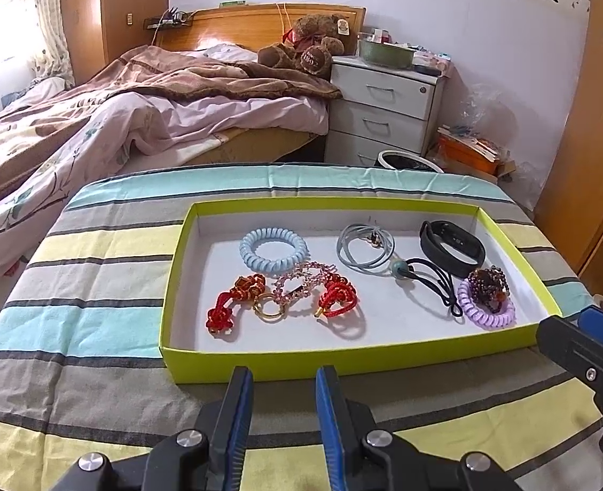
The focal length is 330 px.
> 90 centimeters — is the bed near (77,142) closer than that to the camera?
Yep
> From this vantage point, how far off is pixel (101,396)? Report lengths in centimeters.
15.3 centimeters
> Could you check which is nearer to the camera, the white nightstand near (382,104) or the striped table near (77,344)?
The striped table
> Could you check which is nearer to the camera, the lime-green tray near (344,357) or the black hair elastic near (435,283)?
The lime-green tray
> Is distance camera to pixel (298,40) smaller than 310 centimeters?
Yep
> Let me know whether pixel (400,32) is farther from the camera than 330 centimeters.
Nope
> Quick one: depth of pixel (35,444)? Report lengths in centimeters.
11.6 centimeters
